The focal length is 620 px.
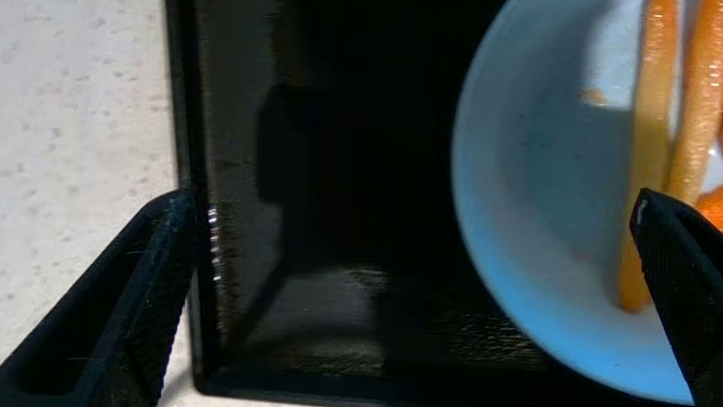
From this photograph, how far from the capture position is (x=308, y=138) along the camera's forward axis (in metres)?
0.21

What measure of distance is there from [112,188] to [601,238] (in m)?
0.18

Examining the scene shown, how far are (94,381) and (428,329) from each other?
0.15 m

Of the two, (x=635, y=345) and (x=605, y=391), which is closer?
(x=635, y=345)

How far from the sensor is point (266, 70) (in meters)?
0.21

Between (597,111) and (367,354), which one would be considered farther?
(367,354)

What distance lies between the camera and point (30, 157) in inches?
9.51

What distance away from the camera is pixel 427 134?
0.20 meters

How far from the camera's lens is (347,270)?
0.22 meters

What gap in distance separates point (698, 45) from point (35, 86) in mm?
224

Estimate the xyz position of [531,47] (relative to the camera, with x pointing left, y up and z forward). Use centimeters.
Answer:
(-4.7, 4.3, 17.2)

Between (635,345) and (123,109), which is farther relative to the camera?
(123,109)

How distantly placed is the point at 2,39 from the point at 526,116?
0.19 m

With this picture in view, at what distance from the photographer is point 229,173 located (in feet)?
0.72

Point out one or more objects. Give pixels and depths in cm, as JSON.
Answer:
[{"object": "dish", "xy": [547, 172], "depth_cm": 19.4}]

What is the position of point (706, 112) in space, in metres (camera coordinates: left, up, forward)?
(-0.096, 0.025, 0.172)

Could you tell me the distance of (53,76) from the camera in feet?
0.77

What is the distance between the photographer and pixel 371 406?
8.43 inches
